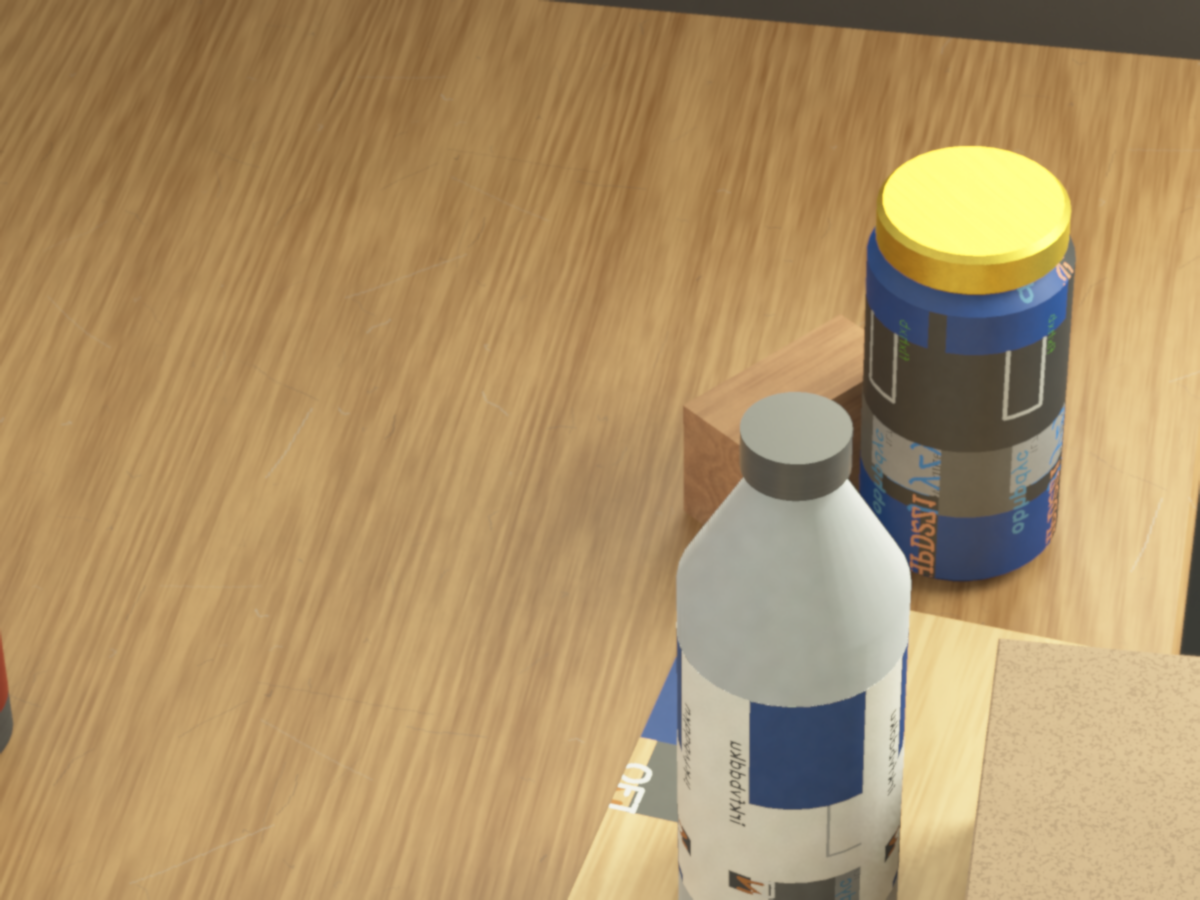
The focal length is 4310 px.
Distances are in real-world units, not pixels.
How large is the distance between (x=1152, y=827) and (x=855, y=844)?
0.283 ft

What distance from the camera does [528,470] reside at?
55.63 inches

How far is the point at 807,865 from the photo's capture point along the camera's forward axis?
1.210m

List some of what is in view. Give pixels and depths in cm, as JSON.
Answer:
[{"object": "bottle", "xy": [791, 674], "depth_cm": 116.3}]

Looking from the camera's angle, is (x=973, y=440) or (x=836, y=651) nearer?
(x=836, y=651)

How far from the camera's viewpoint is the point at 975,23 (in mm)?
1592

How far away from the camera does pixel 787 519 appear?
1.151 m

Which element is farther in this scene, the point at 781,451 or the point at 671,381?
the point at 671,381

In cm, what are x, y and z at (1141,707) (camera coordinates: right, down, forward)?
(15.3, 7.3, 121.6)

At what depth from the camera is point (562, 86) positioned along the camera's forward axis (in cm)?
157.8

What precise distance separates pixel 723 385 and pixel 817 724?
0.222 metres

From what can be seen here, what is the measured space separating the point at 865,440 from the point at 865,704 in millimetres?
190

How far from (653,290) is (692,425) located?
0.126m

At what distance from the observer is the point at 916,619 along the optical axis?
1354mm

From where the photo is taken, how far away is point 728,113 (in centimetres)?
156.4

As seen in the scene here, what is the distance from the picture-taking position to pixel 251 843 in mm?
1284

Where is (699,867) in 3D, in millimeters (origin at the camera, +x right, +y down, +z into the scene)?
(28, 119, 1230)

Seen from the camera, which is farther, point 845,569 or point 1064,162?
point 1064,162
